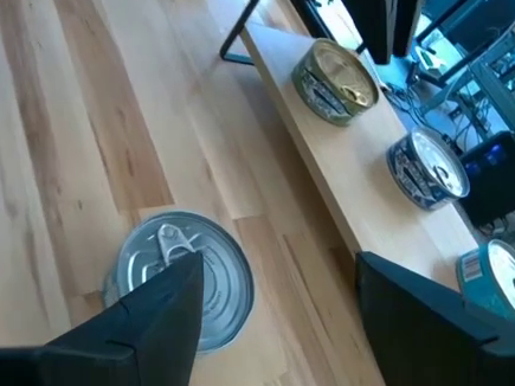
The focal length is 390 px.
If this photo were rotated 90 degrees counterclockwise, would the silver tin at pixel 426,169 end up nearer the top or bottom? top
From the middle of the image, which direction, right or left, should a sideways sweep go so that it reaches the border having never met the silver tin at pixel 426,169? left
